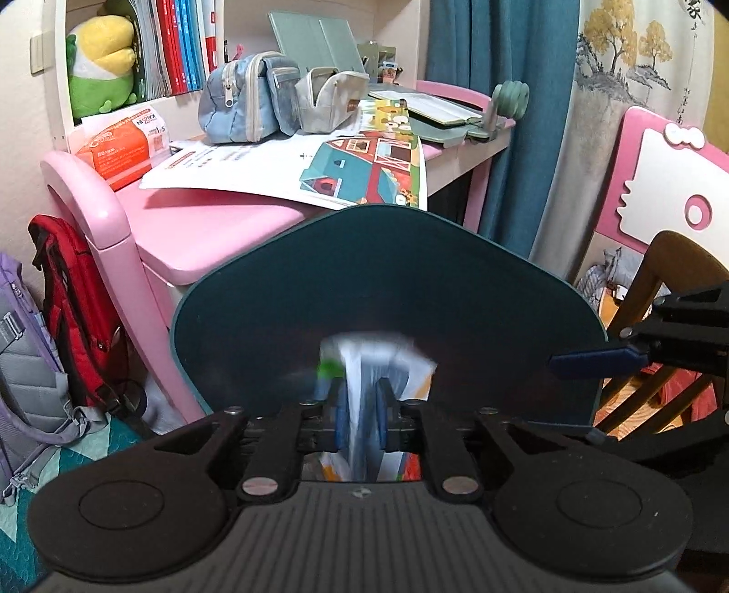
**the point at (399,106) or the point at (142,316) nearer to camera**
The point at (142,316)

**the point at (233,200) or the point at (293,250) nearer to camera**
The point at (293,250)

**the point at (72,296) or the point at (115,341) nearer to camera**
The point at (72,296)

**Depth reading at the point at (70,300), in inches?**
14.0 inches

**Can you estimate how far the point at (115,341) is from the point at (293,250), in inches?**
15.1 inches

